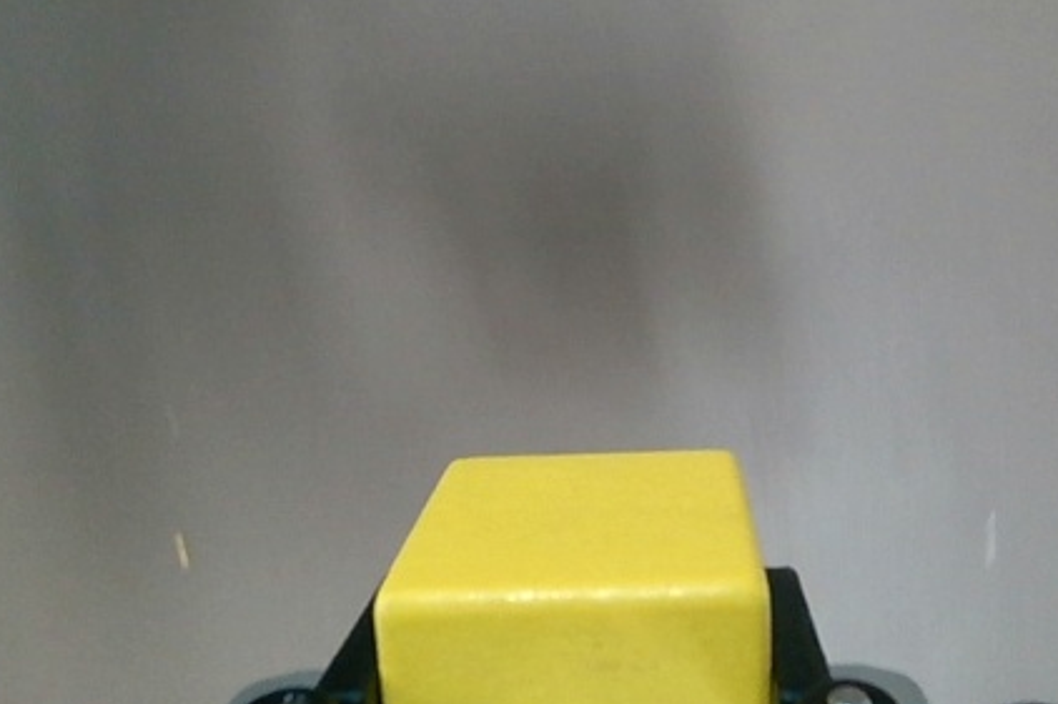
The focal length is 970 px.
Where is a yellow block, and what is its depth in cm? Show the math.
Location: (575, 610)
Opposite edges: (383, 663), (769, 653)
Apparent size = √((769 - 383)² + (663 - 653)²) = 386 px
Physical size ≈ 5.0 cm
Depth = focal length · physical size / apparent size = 970 · 5.0 / 386 = 12.6 cm
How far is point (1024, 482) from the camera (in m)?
0.321
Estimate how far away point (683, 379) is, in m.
0.327
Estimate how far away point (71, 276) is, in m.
0.336
